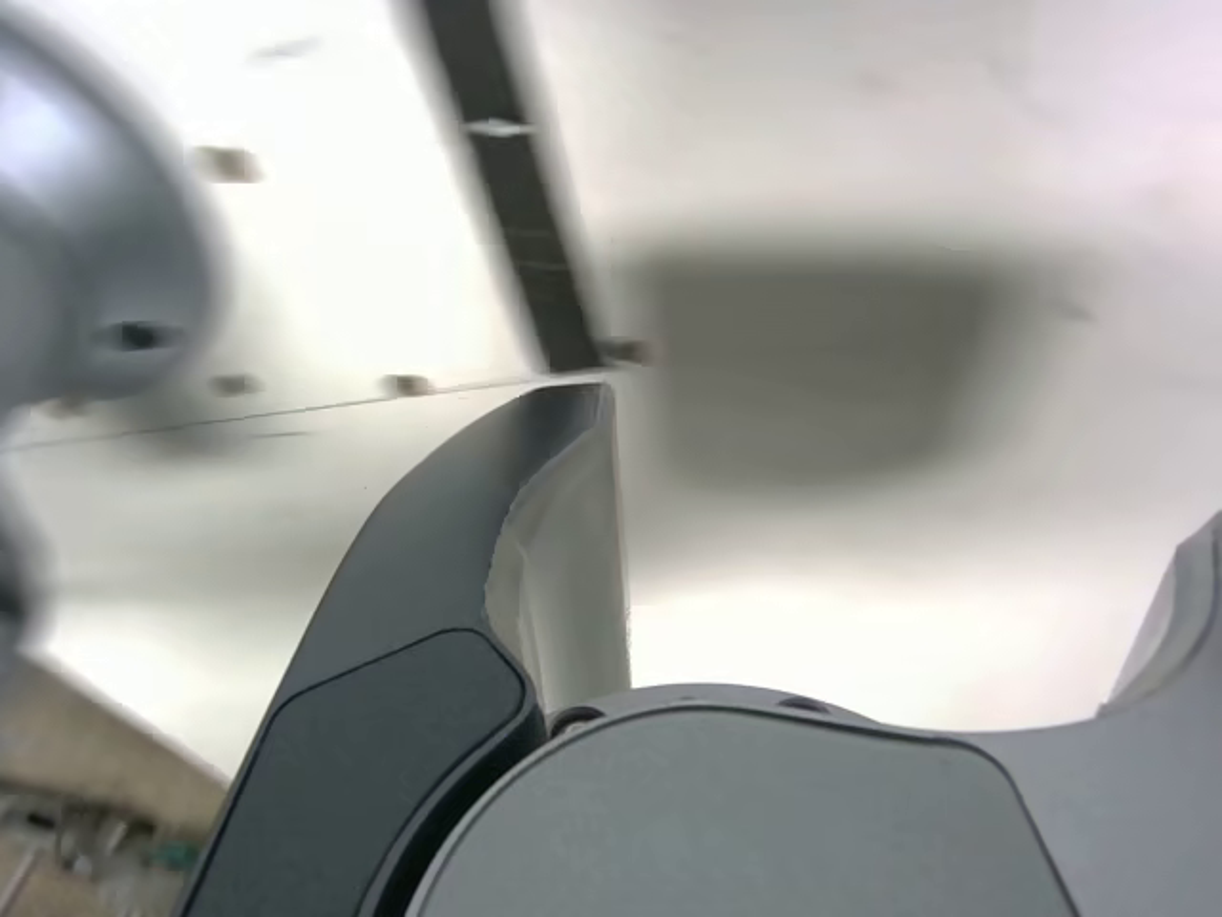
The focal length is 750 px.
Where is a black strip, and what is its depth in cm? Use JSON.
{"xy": [518, 182], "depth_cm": 16.5}
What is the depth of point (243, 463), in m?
0.238
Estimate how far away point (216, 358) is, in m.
0.207
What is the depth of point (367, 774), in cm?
6.2
